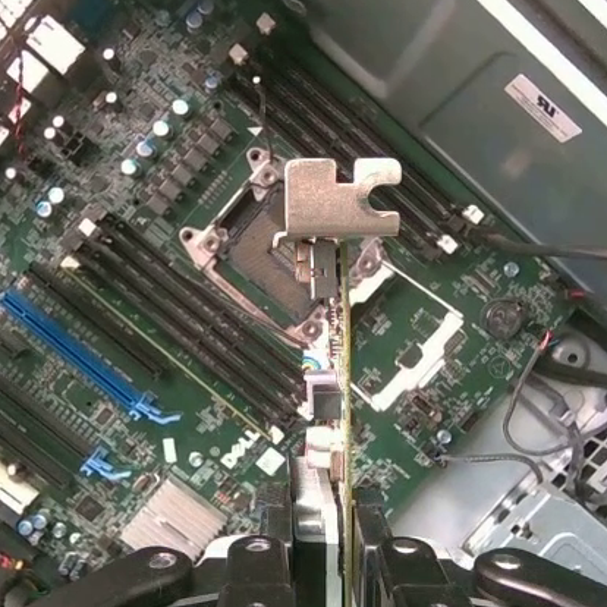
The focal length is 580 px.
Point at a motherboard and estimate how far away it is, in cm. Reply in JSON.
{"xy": [87, 383], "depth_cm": 31.7}
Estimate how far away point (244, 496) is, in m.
0.33
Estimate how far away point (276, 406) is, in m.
0.32
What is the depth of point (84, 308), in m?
0.31
